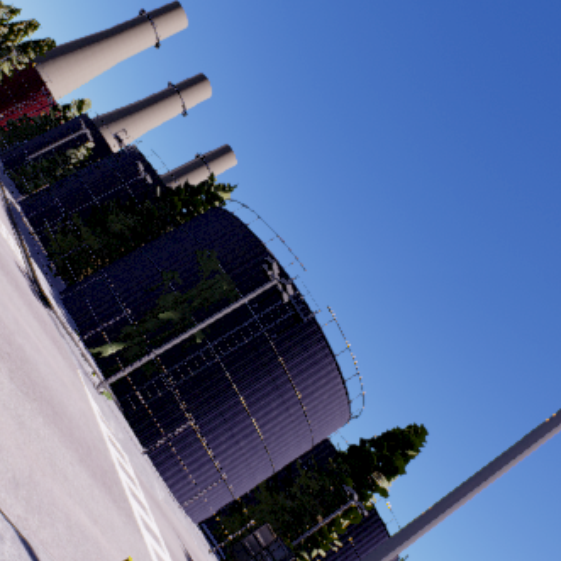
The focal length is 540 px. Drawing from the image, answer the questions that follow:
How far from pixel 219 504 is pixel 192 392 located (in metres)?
8.74

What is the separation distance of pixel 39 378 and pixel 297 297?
778 inches

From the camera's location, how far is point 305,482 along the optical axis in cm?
4057

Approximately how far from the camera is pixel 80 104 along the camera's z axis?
75.6m

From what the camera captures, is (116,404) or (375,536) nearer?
(116,404)

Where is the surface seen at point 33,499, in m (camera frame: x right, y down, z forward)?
(-3.97, 3.49, 8.23)

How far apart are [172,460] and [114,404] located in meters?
4.81

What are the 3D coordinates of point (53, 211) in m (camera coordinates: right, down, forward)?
(-20.78, -6.26, 47.65)

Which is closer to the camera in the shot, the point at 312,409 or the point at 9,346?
the point at 9,346

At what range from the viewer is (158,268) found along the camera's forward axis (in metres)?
33.0

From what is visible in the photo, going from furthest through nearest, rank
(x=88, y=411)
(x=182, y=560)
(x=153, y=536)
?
(x=182, y=560), (x=88, y=411), (x=153, y=536)

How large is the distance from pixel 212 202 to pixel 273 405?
791 inches

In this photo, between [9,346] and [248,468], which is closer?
[9,346]

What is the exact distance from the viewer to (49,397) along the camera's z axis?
45.4 feet

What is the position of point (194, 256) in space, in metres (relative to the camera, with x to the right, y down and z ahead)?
(-5.50, -1.42, 33.24)

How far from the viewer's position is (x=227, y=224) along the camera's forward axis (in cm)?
3489

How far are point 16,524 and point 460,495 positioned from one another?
6319mm

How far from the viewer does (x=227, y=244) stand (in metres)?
33.5

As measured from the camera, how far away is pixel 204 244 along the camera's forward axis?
33.9 meters

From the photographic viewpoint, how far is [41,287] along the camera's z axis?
963 inches

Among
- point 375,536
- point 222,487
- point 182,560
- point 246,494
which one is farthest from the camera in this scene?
point 375,536

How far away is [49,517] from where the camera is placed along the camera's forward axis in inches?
335

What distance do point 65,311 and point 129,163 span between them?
81.8ft
